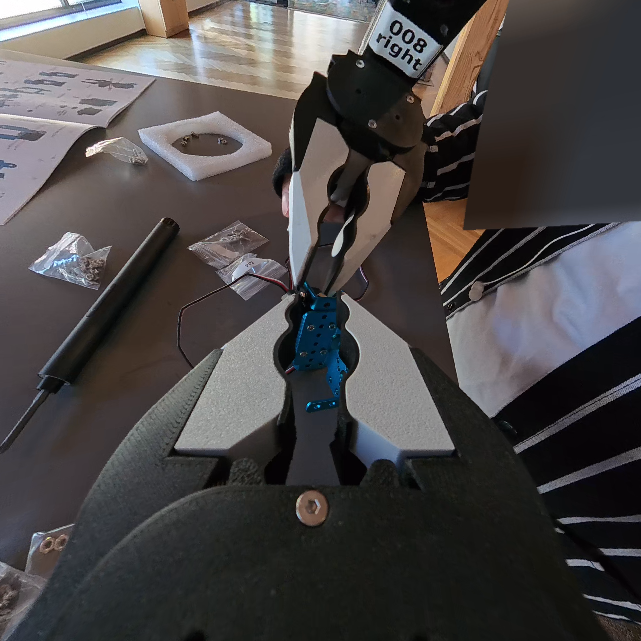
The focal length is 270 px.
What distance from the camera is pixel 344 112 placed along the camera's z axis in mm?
165

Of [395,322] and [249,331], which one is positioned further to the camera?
[395,322]

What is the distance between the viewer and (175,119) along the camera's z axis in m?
0.391

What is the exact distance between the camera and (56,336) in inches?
7.19

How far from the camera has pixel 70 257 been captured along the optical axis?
0.206 metres

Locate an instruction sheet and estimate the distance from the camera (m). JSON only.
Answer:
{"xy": [52, 104], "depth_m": 0.368}

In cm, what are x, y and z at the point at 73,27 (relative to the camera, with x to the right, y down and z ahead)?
(-292.8, -347.4, 318.5)

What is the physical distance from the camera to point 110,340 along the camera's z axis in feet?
0.607

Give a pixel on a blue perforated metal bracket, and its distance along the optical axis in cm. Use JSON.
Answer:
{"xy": [317, 341], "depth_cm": 16.3}

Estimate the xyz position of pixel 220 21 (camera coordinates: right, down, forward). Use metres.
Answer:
(-1.810, -5.405, 4.867)

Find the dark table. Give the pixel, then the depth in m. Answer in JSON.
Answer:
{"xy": [138, 346], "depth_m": 0.185}

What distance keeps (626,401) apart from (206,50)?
5.736m

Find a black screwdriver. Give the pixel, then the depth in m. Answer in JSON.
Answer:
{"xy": [104, 311], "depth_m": 0.183}

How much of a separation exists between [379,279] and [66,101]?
51.4cm

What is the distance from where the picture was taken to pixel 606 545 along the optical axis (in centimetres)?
19.5

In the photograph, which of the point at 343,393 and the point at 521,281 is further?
the point at 521,281

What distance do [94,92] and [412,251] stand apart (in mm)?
538

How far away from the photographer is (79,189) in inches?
10.83

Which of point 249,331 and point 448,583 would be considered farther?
point 249,331

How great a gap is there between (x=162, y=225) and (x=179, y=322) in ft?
0.316

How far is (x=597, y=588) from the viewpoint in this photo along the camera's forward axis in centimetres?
22.1
